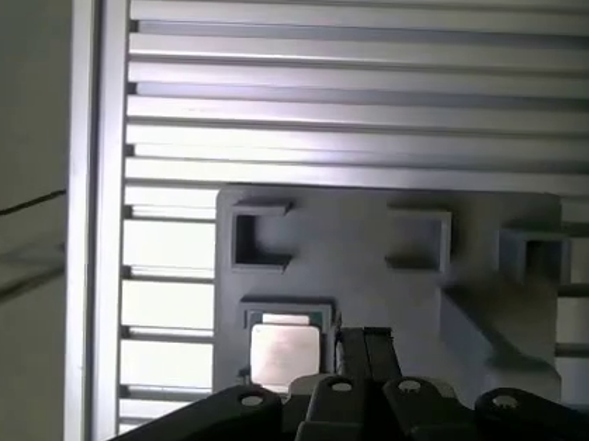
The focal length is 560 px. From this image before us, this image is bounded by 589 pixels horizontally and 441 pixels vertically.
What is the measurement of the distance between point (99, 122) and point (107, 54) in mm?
45

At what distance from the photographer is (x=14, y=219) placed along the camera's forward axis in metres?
1.22

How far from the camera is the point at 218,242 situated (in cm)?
35.7

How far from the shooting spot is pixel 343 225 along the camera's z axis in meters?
0.35

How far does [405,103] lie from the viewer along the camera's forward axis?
34.6 cm

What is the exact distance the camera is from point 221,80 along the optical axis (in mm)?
352

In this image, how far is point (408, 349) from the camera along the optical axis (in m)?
0.36

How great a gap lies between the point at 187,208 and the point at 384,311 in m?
0.14

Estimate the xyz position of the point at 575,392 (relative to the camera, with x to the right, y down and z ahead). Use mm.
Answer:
(183, 112, 359)

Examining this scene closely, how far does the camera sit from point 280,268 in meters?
0.32

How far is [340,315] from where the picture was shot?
0.36 metres

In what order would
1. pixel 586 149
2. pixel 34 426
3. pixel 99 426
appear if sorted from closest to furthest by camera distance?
pixel 586 149 → pixel 99 426 → pixel 34 426

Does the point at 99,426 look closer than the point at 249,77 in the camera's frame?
No

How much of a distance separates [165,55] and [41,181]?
972mm

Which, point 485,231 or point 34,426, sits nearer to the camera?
point 485,231

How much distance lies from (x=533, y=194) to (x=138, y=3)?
0.28 m

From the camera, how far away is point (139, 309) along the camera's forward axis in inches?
14.65

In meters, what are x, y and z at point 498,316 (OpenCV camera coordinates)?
(0.130, 0.061, 0.352)

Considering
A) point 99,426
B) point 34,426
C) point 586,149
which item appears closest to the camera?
point 586,149

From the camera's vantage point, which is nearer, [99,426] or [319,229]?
[319,229]

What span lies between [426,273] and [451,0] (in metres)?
0.17

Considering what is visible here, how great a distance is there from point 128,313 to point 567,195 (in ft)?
0.96

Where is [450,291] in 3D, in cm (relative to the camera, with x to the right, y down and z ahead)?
(9.9, 4.5, 35.1)
